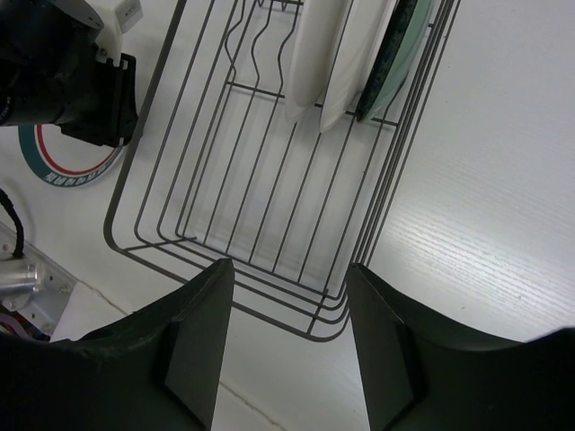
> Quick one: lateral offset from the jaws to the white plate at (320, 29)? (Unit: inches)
Roughly 0.9 in to the right.
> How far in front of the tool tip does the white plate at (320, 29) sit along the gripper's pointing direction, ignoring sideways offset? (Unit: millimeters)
170 mm ahead.
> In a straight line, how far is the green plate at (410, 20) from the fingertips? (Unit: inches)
8.2 in away.
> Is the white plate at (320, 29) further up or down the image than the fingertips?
The white plate at (320, 29) is further up in the image.
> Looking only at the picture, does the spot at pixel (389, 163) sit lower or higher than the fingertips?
In the picture, the spot at pixel (389, 163) appears higher than the fingertips.
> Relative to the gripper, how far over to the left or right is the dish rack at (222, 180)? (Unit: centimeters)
8.2 cm to the left, approximately.
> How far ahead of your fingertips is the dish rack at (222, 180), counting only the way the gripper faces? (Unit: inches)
Estimated 9.3 in.
